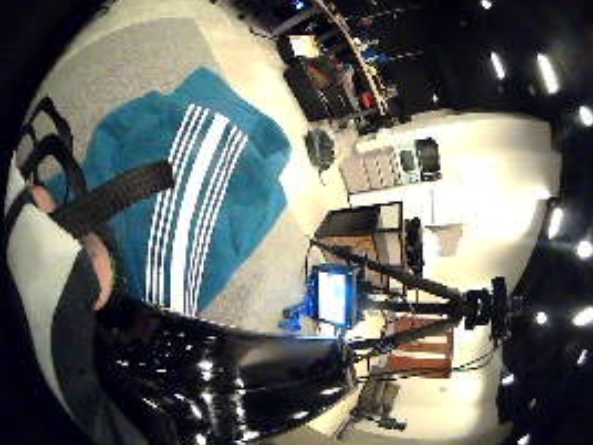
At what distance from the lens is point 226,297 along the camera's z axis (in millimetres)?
217

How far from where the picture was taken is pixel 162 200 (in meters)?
0.137

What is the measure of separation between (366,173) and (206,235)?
6.864 feet

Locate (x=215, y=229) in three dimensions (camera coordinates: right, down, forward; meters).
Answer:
(-0.093, 0.007, 0.182)

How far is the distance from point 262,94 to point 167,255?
4.629ft

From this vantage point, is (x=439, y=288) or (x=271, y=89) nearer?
(x=439, y=288)

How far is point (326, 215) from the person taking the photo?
1.647 meters

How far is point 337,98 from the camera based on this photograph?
135.2 centimetres

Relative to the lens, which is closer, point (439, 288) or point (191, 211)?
point (191, 211)

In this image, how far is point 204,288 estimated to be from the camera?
179mm

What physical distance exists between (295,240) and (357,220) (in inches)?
46.15

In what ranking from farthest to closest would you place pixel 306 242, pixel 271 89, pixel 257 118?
pixel 271 89 → pixel 306 242 → pixel 257 118

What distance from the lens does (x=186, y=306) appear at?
0.154 meters

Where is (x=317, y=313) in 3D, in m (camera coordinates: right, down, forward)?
(0.049, 0.217, 0.365)

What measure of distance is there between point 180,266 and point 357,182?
2176 millimetres

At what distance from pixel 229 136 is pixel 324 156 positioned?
1.509 m

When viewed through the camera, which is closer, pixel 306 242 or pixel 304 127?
pixel 306 242

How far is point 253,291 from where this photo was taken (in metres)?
0.255

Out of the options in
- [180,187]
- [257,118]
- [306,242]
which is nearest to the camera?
[180,187]

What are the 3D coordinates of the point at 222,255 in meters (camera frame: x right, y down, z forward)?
(-0.092, 0.040, 0.194)

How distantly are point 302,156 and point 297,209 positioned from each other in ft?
1.619

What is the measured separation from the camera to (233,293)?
227mm

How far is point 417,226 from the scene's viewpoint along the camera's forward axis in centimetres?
123.8
